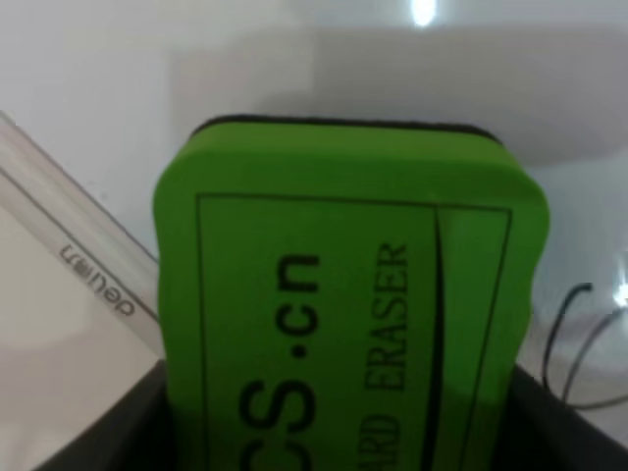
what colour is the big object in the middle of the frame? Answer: green
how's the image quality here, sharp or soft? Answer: It's a bit soft and blurry, with bright glare spots on the shiny white surface.
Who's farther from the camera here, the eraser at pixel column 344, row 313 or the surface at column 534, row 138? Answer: The surface at column 534, row 138 is further.
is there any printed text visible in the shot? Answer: yes, there is
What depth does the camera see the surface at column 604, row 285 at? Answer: Roughly 141 mm.
